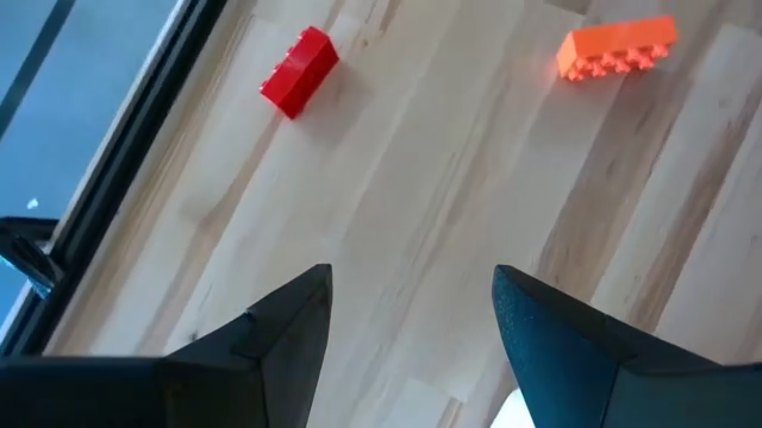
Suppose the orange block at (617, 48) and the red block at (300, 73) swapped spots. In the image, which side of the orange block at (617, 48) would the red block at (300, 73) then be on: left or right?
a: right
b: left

a

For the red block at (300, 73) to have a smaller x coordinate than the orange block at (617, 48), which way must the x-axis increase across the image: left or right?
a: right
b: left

a

